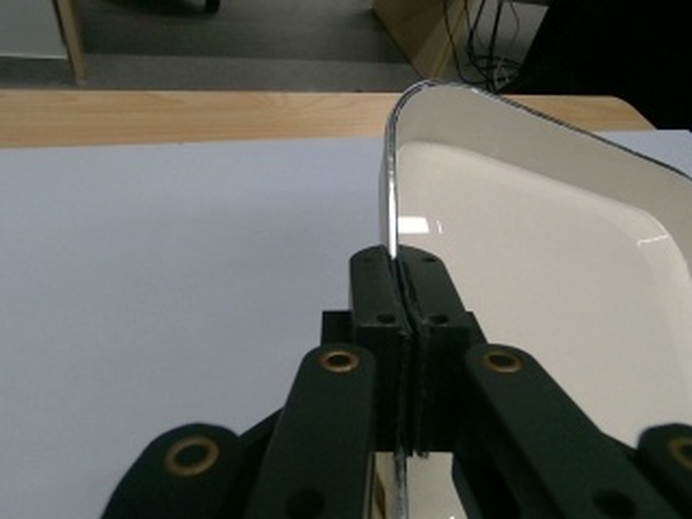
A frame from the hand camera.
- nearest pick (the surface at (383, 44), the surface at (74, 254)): the surface at (74, 254)
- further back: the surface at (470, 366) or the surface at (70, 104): the surface at (70, 104)
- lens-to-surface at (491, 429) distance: 6 centimeters
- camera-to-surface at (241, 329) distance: 27 centimeters
